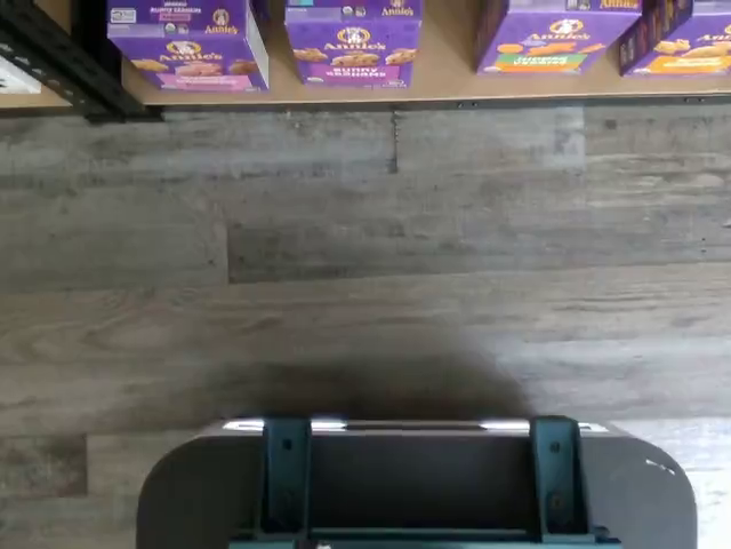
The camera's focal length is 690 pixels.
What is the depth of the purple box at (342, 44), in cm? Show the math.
Physical size ≈ 13.9 cm
Edge pixels: (290, 44), (418, 44)
Size in the image = 418 - 290 = 128 px
Depth = focal length × physical size / size in the image = 690 × 13.9 / 128 = 74.9 cm
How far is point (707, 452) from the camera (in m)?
0.948
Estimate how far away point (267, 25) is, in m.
0.895
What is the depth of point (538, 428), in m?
0.593
